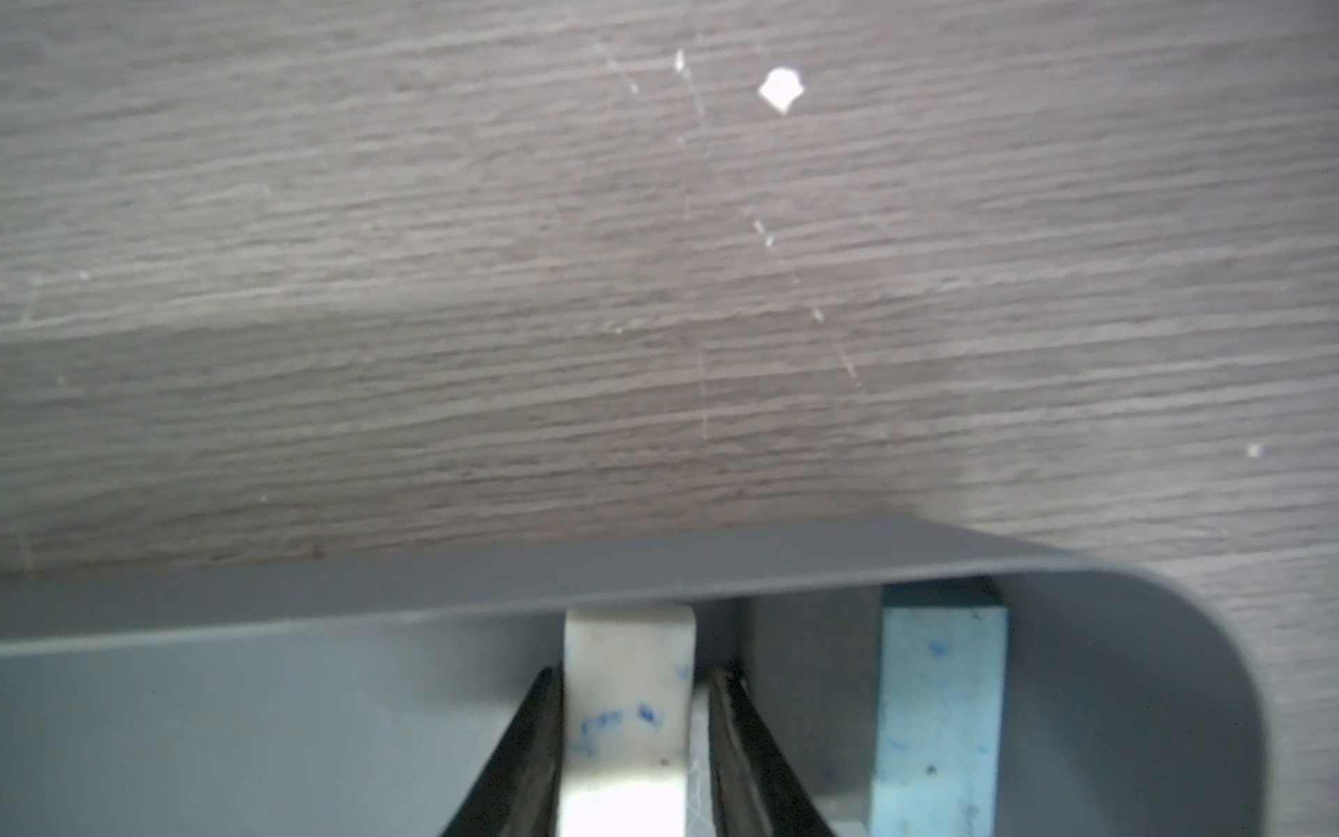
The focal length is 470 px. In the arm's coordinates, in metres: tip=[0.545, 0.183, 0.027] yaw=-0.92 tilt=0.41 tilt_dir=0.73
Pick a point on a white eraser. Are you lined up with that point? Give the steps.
White eraser: at (625, 649)
Going straight down, the gripper lands at: (653, 687)
Error right in the image ≈ -0.004 m
Error up in the image ≈ 0.014 m
Image right, in the arm's axes = (cos(yaw), sin(yaw)) = (cos(-0.92), sin(-0.92)) = (0.606, -0.796)
Image up, in the arm's axes = (-sin(yaw), cos(yaw)) = (0.796, 0.606)
Move = error right × image right + error up × image up = -0.004 × (0.606, -0.796) + 0.014 × (0.796, 0.606) = (0.009, 0.012) m
Goal = tip + move = (0.545, 0.183) + (0.009, 0.012) = (0.554, 0.195) m
Distance to move = √(0.009² + 0.012²) = 0.015 m
Lined up (within 0.02 m)? 0.015 < 0.02, so yes
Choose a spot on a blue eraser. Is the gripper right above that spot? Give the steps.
Blue eraser: at (946, 620)
Going straight down, the gripper lands at: (653, 687)
Error right in the image ≈ 0.053 m
Error up in the image ≈ 0.017 m
Image right, in the arm's axes = (cos(yaw), sin(yaw)) = (cos(-0.92), sin(-0.92)) = (0.606, -0.796)
Image up, in the arm's axes = (-sin(yaw), cos(yaw)) = (0.796, 0.606)
Move = error right × image right + error up × image up = 0.053 × (0.606, -0.796) + 0.017 × (0.796, 0.606) = (0.046, -0.032) m
Goal = tip + move = (0.545, 0.183) + (0.046, -0.032) = (0.591, 0.151) m
Distance to move = √(0.046² + (-0.032)²) = 0.056 m
Lined up (within 0.02 m)? 0.056 ≥ 0.02, so no
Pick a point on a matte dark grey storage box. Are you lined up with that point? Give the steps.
Matte dark grey storage box: at (286, 699)
Going straight down, the gripper lands at: (653, 687)
Error right in the image ≈ -0.080 m
Error up in the image ≈ -0.007 m
Image right, in the arm's axes = (cos(yaw), sin(yaw)) = (cos(-0.92), sin(-0.92)) = (0.606, -0.796)
Image up, in the arm's axes = (-sin(yaw), cos(yaw)) = (0.796, 0.606)
Move = error right × image right + error up × image up = -0.080 × (0.606, -0.796) + (-0.007) × (0.796, 0.606) = (-0.054, 0.059) m
Goal = tip + move = (0.545, 0.183) + (-0.054, 0.059) = (0.491, 0.242) m
Distance to move = √((-0.054)² + 0.059²) = 0.080 m
Lined up (within 0.02 m)? 0.080 ≥ 0.02, so no
